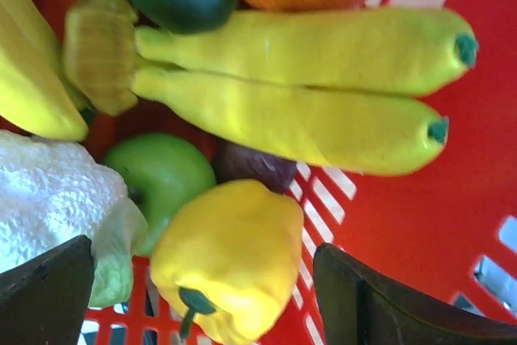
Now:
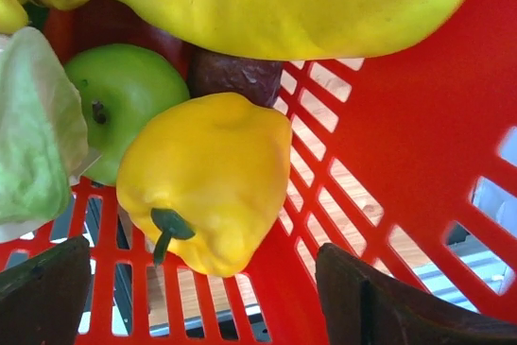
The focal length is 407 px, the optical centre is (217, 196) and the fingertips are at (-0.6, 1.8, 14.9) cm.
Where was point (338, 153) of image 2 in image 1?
[346, 242]
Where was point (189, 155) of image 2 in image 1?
[213, 237]
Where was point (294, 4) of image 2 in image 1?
[309, 122]
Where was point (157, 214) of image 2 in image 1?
[184, 292]
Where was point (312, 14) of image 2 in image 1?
[322, 135]
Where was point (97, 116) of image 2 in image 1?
[136, 198]
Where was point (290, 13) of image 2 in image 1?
[305, 129]
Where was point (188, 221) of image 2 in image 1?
[211, 300]
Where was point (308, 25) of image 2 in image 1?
[319, 142]
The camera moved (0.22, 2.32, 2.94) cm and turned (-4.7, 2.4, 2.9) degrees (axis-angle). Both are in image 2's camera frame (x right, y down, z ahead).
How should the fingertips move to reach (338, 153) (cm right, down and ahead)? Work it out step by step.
Same point in image 1: (346, 242)
Lens distortion: small
Without the rotation = (346, 242) rotated by (4.7, -2.4, -2.9) degrees = (328, 202)
Shift in y = 202 - 153 = 49 px
Pixels from centre = 202 - 196 = 6 px
Depth = (focal length * move down - pixels from centre * move ahead) / shift = (407 * 2.32 - 6 * 2.94) / 49 = (944.24 - 17.64) / 49 = 926.6 / 49 = 18.9 cm
Right of the camera = (x - centre x) * depth / focal length = (338 - 217) * 18.9 / 407 = 5.6 cm
Down from the camera = (y - centre y) * depth / focal length = (153 - 196) * 18.9 / 407 = -2.0 cm
From the fingertips = (right, down, depth) - fingertips = (5.6, -2.0, 18.9) - (-0.6, 1.8, 14.9) = (6.2, -3.8, 4.0) cm
Would the fingertips close on that exact spot? no
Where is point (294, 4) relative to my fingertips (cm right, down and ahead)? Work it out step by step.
Same point in image 1: (309, 122)
Lens distortion: small
Without the rotation = (309, 122) rotated by (4.7, -2.4, -2.9) degrees = (288, 83)
Shift in y = 83 - 4 = 79 px
Pixels from centre = 83 - 196 = -113 px
Depth = (focal length * move down - pixels from centre * move ahead) / shift = (407 * 2.32 - (-113) * 2.94) / 79 = (944.24 - (-332.22)) / 79 = 1276.46 / 79 = 16.2 cm
Right of the camera = (x - centre x) * depth / focal length = (294 - 217) * 16.2 / 407 = 3.1 cm
Down from the camera = (y - centre y) * depth / focal length = (4 - 196) * 16.2 / 407 = -7.6 cm
From the fingertips = (right, down, depth) - fingertips = (3.1, -7.6, 16.2) - (-0.6, 1.8, 14.9) = (3.7, -9.4, 1.3) cm
Would the fingertips close on that exact spot? no
